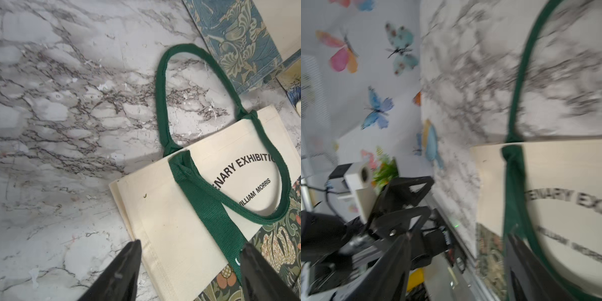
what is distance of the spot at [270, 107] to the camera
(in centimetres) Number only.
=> 31.2
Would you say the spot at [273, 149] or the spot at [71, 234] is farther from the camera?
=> spot at [273, 149]
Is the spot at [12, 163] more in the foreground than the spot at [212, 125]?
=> Yes.
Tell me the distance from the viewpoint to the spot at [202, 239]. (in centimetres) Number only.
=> 20.5
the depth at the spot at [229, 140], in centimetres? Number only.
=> 26.0
